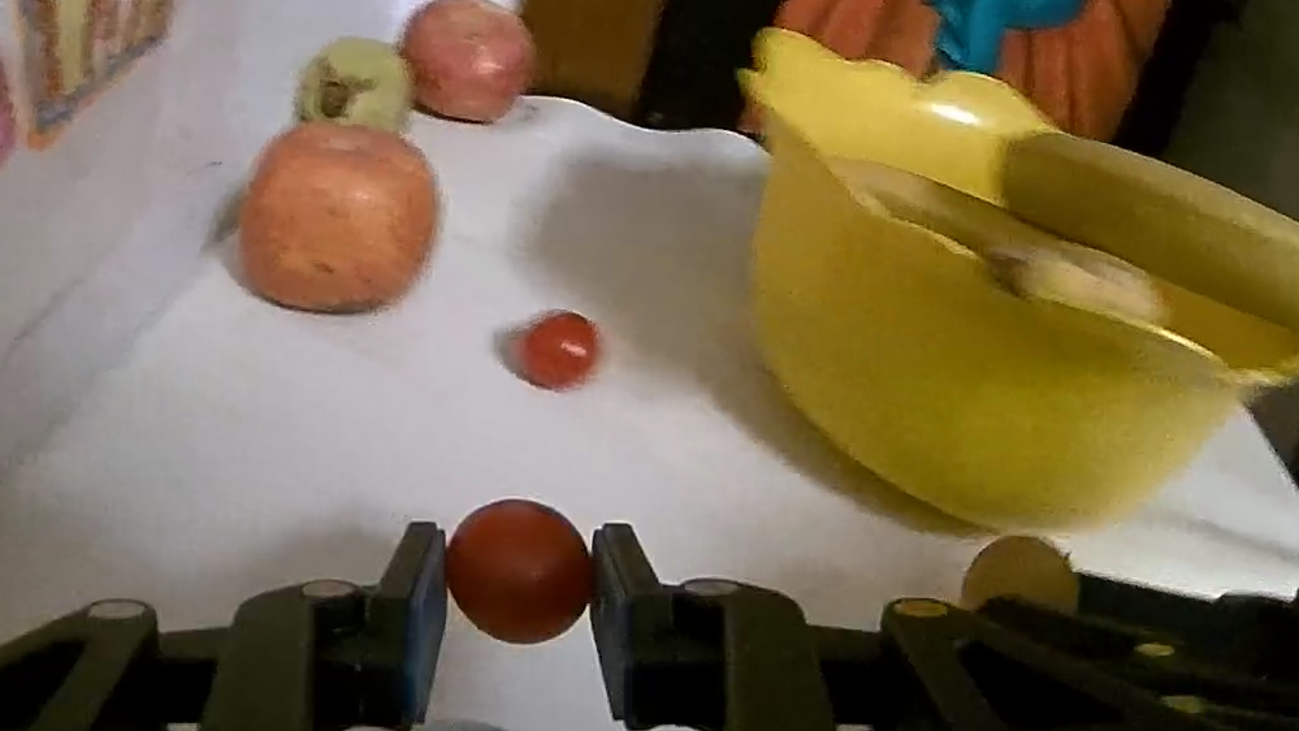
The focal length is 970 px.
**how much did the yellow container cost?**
Can't tell the price of the yellow container from a photo.

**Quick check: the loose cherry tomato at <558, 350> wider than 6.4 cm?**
no

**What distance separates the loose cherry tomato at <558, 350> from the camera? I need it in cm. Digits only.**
29.7

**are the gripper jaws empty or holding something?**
holding something

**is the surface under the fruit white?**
yes, it's white

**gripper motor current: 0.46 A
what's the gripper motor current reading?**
0.46 A

